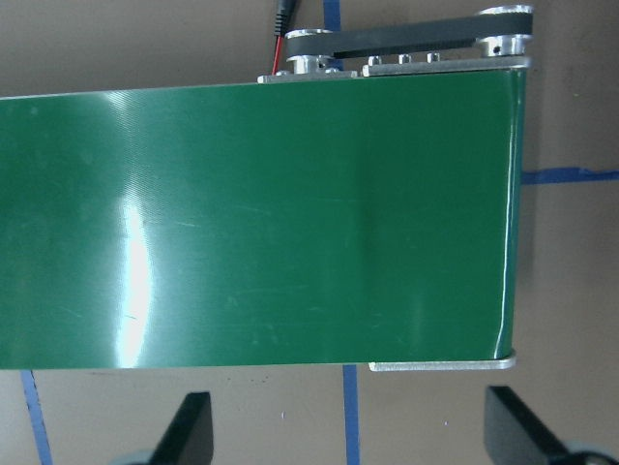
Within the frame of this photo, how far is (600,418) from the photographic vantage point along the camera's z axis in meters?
0.33

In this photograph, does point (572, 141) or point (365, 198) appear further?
point (572, 141)

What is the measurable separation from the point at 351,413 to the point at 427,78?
0.802ft

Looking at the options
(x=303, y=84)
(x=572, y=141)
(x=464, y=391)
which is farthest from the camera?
(x=464, y=391)

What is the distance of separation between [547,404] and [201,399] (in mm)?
294

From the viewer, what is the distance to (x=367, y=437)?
0.34 m

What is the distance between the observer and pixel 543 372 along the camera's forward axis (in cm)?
32.5

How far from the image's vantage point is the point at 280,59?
28.3 cm

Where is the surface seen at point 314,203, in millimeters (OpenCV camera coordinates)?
(1, -15, 233)

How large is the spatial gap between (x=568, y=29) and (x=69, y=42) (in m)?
0.32

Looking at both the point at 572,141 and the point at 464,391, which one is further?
the point at 464,391

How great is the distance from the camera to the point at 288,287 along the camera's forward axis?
24.3 cm

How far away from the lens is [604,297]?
1.021 feet

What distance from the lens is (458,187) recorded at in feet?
0.75

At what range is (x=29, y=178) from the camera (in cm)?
23.7

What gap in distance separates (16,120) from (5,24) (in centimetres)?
10.4

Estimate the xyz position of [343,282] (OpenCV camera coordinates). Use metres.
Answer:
(0.016, 0.027, 0.241)

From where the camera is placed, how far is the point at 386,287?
9.45 inches

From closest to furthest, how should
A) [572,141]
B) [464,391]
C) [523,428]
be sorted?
[523,428] → [572,141] → [464,391]

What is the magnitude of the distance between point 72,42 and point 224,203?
16.1 cm

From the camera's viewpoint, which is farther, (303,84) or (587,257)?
(587,257)

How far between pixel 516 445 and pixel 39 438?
1.228 ft

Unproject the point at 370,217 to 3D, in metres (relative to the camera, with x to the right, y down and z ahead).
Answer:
(0.030, -0.008, 0.233)
